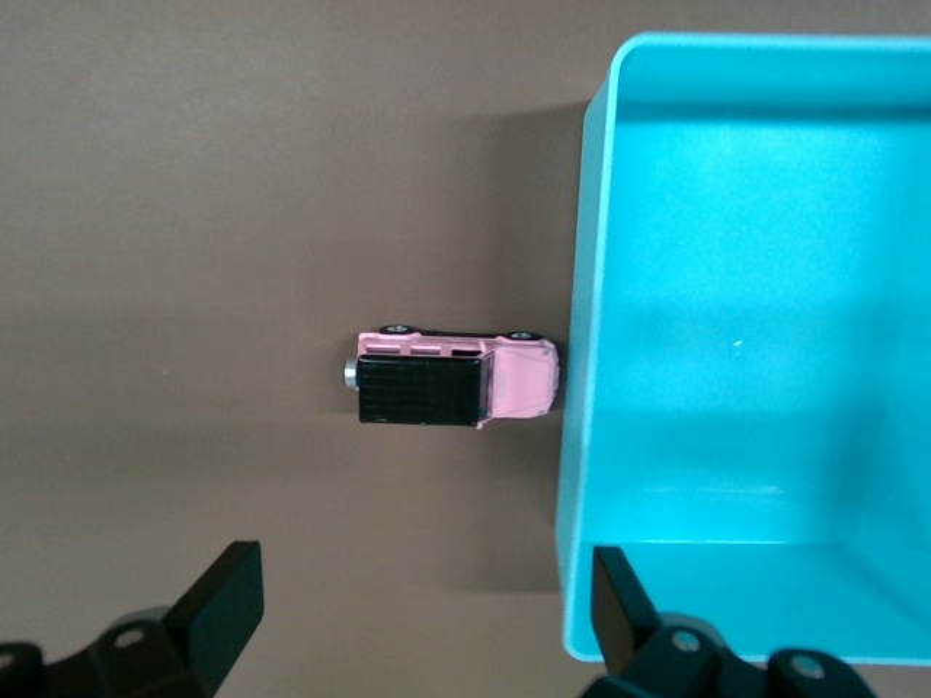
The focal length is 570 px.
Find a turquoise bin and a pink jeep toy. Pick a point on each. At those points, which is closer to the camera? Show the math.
Turquoise bin: pixel (748, 435), depth ≈ 38.6 cm
Pink jeep toy: pixel (412, 377), depth ≈ 33.5 cm
Depths: 33.5 < 38.6
Closer to the camera: pink jeep toy
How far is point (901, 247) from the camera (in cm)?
35.3
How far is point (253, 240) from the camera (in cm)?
35.0
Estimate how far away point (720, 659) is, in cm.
10.1
